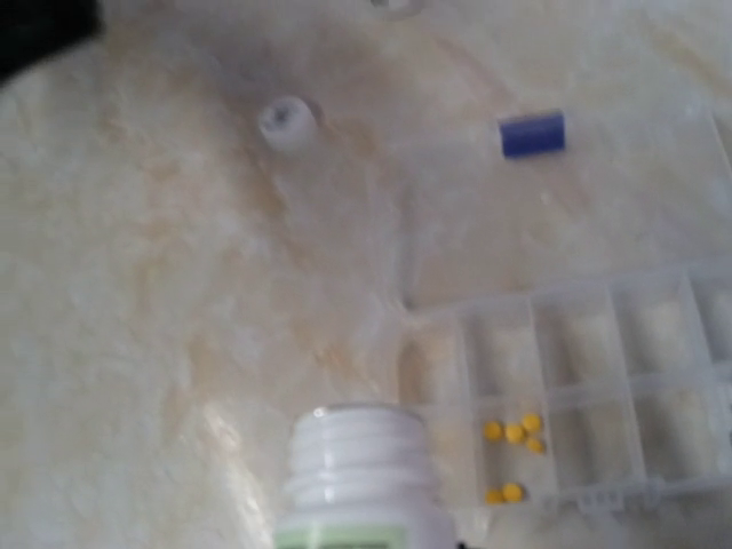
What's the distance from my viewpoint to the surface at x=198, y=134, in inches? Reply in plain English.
I'd estimate 12.0 inches.

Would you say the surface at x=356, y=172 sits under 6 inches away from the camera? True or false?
False.

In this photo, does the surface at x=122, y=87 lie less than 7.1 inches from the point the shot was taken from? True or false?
False.

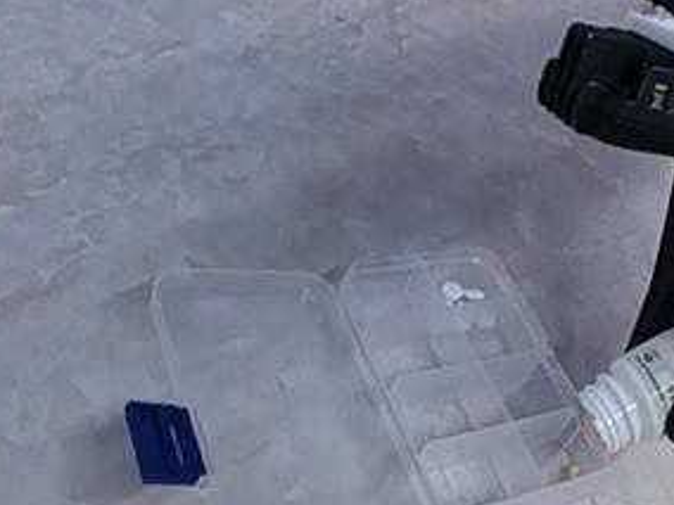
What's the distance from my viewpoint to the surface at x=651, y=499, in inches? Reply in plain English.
I'd estimate 10.8 inches.

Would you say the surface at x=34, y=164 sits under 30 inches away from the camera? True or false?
True.

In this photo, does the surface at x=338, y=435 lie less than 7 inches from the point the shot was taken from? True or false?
False.

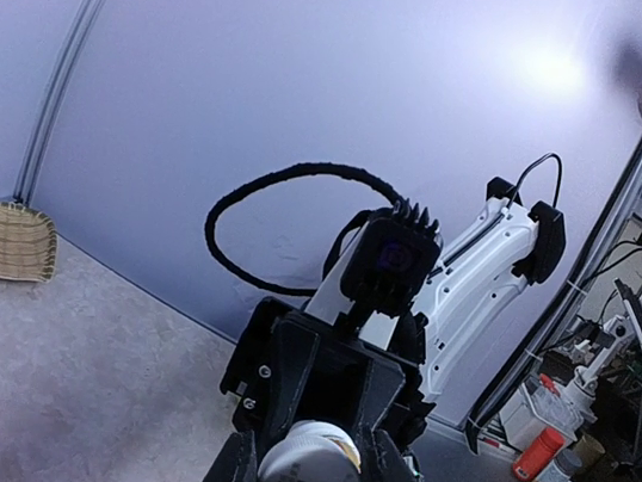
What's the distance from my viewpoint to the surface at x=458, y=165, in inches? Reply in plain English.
I'd estimate 25.8 inches.

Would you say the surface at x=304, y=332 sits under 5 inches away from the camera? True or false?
False.

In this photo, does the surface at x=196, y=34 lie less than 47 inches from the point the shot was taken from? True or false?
True.

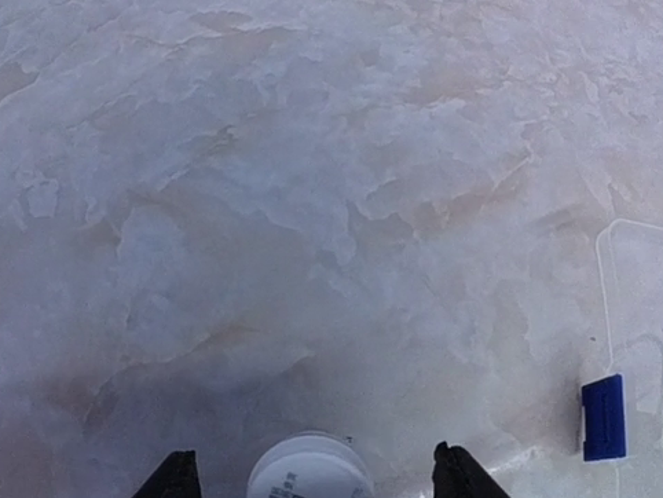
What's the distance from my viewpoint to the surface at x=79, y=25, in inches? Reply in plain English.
I'd estimate 8.0 inches.

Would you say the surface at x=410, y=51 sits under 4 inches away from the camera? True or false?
False.

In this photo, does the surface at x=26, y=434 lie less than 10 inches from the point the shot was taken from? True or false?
True.

